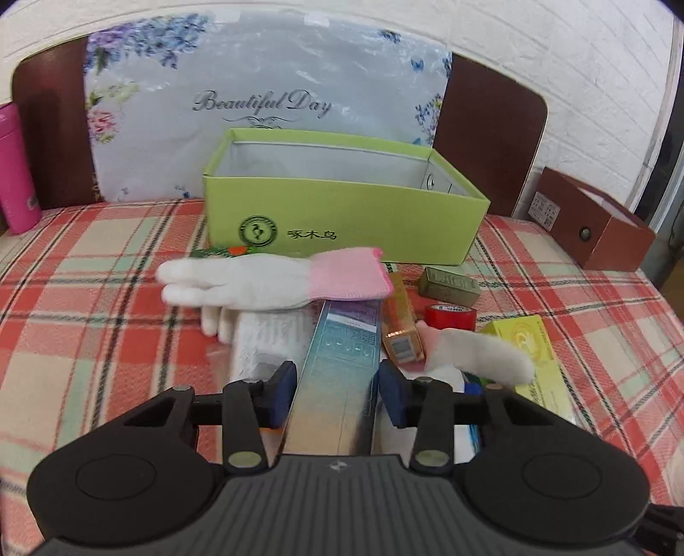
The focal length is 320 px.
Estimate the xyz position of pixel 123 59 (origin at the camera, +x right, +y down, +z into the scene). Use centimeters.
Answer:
(-26.4, -28.3, 24.4)

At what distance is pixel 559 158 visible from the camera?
48.4 centimetres

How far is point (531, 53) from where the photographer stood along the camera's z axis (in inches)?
13.29

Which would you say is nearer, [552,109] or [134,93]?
[134,93]

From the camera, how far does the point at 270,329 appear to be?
0.20 metres

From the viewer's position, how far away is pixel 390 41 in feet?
1.01

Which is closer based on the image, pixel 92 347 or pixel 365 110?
pixel 92 347

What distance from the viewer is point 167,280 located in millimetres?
197

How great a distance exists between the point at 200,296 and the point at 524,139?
1.742 ft

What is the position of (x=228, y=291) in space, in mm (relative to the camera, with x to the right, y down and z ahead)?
(-71, 1, 199)

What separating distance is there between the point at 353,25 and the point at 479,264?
1.122 ft

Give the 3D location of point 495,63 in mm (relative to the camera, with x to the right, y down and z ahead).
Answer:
(244, -349, 353)

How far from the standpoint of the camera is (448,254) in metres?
0.34

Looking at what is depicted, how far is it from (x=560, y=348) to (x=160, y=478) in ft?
1.21

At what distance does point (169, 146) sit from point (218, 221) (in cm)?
18.4

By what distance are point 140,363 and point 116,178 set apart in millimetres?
305

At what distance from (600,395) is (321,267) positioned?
328mm

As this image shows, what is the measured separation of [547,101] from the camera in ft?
1.31

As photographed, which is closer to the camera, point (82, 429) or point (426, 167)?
point (82, 429)

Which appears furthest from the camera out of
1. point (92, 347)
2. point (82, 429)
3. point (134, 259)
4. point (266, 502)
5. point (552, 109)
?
point (552, 109)

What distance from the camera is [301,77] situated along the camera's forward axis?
1.063 ft

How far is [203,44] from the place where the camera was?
0.878 ft

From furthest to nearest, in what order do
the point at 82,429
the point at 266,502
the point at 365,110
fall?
the point at 365,110 → the point at 82,429 → the point at 266,502
